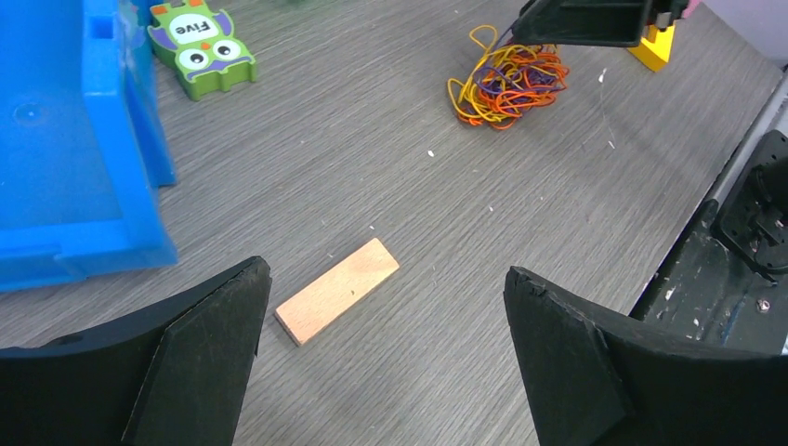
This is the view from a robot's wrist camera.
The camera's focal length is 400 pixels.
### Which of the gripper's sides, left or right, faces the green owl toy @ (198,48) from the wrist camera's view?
left

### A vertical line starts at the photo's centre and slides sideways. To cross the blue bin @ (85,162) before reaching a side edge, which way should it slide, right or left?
left

